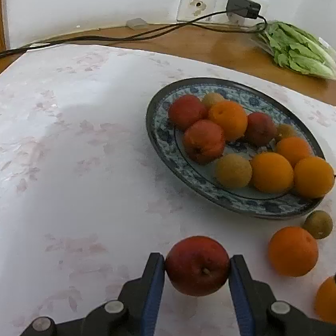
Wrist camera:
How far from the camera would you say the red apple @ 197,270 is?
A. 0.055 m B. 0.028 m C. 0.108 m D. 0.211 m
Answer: C
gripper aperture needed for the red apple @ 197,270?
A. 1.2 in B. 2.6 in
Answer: A
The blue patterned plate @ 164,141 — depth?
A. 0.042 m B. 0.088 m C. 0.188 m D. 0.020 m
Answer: C
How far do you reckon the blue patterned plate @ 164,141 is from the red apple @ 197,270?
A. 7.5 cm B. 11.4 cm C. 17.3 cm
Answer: B
